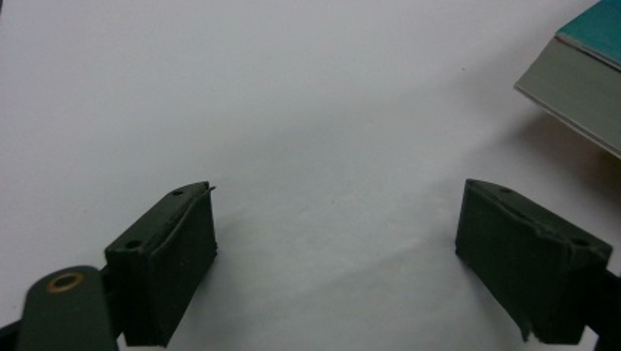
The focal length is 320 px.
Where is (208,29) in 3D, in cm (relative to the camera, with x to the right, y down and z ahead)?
(-4.9, -7.1, 15.5)

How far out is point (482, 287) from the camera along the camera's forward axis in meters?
0.094

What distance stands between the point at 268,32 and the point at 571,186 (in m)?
0.140

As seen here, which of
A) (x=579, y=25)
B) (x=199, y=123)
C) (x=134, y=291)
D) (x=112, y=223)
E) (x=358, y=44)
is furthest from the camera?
(x=358, y=44)

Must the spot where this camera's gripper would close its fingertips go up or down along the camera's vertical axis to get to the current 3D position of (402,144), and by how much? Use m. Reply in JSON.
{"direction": "up", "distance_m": 0.018}

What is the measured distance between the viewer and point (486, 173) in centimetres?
11.3

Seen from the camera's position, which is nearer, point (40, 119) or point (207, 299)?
point (207, 299)

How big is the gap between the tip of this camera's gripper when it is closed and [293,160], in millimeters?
21

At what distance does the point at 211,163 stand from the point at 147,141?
0.093 ft

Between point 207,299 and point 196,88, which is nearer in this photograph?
point 207,299

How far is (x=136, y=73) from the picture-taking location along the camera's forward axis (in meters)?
0.140

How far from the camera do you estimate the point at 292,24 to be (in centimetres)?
15.7

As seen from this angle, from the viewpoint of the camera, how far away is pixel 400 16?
0.159 m

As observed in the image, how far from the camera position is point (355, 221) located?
0.105 metres

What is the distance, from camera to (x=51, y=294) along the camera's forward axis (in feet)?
0.183

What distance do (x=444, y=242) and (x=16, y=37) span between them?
0.211 m

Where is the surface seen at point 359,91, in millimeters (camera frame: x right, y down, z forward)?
(21, -35, 134)

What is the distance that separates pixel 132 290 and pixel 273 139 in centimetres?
7.4

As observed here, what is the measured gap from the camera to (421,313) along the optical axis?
91 millimetres

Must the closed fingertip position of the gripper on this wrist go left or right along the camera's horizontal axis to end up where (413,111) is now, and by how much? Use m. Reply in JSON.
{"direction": "right", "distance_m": 0.032}

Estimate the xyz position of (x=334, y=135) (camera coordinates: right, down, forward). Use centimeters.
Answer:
(1.0, -1.5, 12.3)

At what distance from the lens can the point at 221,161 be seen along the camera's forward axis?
0.117m

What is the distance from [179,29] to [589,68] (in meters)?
0.161

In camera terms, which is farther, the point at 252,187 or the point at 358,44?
the point at 358,44

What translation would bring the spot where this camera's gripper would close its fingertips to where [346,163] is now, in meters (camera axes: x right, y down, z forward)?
(0.003, -0.011, 0.004)

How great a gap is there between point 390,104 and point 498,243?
0.074 metres

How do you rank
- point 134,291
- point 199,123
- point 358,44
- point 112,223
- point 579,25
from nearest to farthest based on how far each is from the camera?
point 134,291 → point 579,25 → point 112,223 → point 199,123 → point 358,44
